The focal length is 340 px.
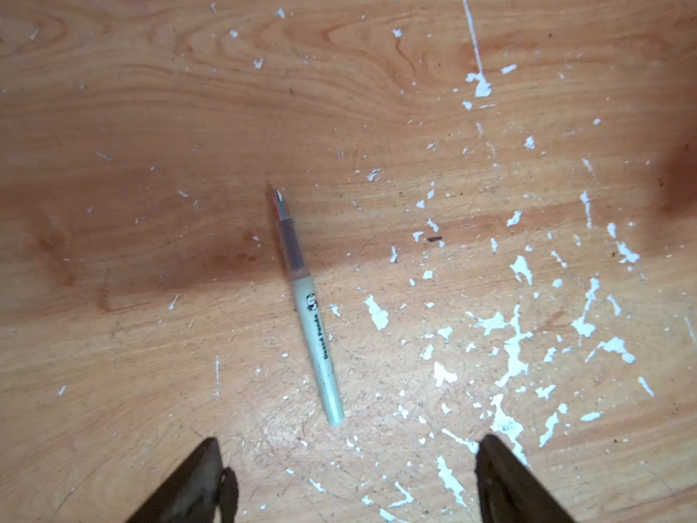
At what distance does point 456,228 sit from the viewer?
0.204 meters

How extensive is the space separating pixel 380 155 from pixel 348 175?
0.071 ft

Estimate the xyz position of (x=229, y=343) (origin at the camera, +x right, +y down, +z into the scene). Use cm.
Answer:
(-6.4, 4.1, 18.3)

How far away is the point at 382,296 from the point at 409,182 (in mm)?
64

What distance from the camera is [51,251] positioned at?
0.165 metres

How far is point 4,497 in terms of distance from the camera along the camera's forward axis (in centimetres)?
16.8

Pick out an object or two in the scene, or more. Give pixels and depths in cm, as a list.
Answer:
- desk (11, 102): 15.9 cm
- pen (308, 306): 18.7 cm

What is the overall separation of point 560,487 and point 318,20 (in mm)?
311

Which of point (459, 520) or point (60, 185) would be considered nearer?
point (60, 185)

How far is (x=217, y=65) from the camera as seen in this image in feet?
0.572

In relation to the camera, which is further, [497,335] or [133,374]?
[497,335]

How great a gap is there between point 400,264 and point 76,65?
0.189m

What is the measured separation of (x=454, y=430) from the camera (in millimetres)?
212

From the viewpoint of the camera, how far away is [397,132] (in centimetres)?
19.4

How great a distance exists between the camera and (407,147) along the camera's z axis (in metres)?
0.196

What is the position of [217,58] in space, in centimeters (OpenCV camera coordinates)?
(-6.7, -9.8, 17.4)

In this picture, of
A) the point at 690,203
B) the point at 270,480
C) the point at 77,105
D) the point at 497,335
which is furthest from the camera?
the point at 690,203

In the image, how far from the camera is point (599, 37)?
0.215m
